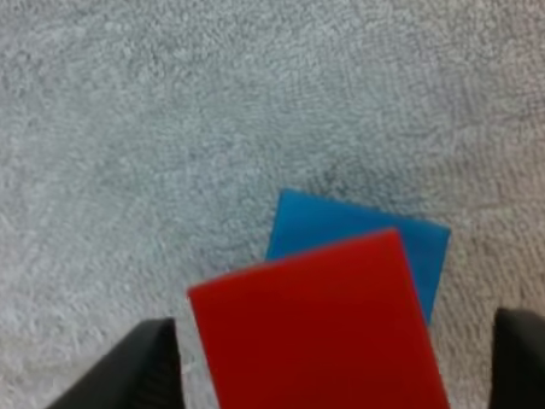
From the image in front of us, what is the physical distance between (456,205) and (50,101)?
0.386 feet

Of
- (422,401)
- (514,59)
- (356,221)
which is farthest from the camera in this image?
(514,59)

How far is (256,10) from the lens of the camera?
0.675 feet

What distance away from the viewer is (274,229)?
0.166 m

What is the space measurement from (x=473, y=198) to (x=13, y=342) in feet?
0.442

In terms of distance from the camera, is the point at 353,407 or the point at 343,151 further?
the point at 343,151

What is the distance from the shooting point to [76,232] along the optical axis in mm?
210

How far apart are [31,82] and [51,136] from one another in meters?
0.016

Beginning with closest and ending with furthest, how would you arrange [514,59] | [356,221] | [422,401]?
1. [422,401]
2. [356,221]
3. [514,59]

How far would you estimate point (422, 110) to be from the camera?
201mm

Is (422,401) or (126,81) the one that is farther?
(126,81)

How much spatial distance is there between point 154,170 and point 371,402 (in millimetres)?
106

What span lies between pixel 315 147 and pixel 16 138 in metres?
0.085

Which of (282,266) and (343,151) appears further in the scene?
(343,151)

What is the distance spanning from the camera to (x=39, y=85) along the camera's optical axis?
0.212m

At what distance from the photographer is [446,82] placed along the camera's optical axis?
20.0 centimetres

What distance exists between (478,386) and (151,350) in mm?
116

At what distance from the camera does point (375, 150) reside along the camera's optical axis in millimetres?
202

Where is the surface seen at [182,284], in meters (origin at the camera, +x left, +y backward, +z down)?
(0.025, -0.207, 0.022)

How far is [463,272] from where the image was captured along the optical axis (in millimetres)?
199

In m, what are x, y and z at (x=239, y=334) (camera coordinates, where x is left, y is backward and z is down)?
(0.006, -0.128, 0.023)

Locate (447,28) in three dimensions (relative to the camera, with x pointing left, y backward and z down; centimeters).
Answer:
(-4.8, -20.0, -4.8)

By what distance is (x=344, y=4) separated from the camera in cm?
20.3
